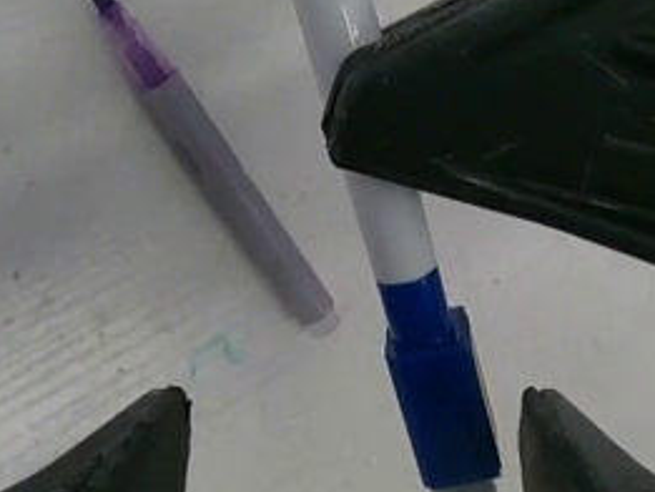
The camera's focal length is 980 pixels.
The estimated depth of the point at x=626, y=269 from the camera is 35.9 centimetres.
Judging by eye, the point at x=324, y=433 is 27.7 centimetres from the camera.
Between the point at x=646, y=287 and the point at x=269, y=129, the one that lies farther from the camera is the point at x=646, y=287.
Relative to the camera, the point at x=91, y=402 sits at a depth of 23.6 centimetres.
Measured in 3D, the distance from the point at x=91, y=402 to the point at x=269, y=129 is 8.3 centimetres.
The camera is separated from the point at x=498, y=94 by 11.0 centimetres.
The point at x=214, y=6 has a depth from the camera of 25.1 centimetres.
